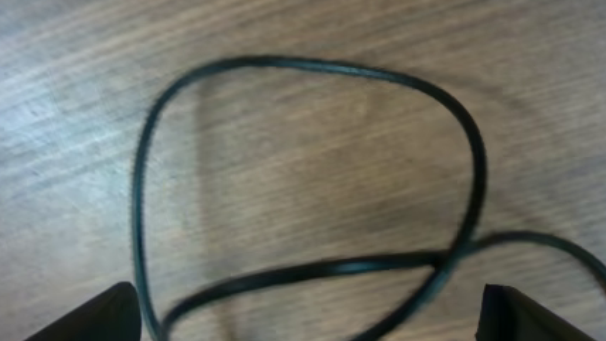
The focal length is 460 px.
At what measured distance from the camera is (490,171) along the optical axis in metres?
0.15

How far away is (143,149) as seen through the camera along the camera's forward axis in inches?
6.28

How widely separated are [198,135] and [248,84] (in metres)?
0.02

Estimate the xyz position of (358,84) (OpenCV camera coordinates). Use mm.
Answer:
(18, -28, 147)

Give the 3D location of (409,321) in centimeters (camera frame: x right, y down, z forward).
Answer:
(3.7, 5.2, 16.0)

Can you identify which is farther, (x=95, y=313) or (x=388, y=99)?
(x=388, y=99)

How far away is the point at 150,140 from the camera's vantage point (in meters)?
0.16

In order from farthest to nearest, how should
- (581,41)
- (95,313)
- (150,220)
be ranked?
1. (150,220)
2. (581,41)
3. (95,313)

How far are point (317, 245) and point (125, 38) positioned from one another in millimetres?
95

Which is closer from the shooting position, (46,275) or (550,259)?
(550,259)

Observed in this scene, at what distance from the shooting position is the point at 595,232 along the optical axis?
147mm

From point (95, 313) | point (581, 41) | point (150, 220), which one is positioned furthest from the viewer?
point (150, 220)

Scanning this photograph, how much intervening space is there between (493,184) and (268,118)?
3.03 inches

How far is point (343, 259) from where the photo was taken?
0.520 ft

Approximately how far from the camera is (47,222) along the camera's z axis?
16.8 cm

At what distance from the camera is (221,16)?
0.15m

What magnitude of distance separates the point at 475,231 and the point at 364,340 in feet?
0.18

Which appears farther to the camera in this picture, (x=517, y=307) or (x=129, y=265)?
(x=129, y=265)

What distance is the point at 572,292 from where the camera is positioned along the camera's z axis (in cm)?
15.2

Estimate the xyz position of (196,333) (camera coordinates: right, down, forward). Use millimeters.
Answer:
(-38, 58, 170)

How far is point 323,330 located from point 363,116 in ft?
0.25

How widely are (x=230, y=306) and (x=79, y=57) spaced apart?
10.1 cm

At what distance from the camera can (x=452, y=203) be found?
0.15 m
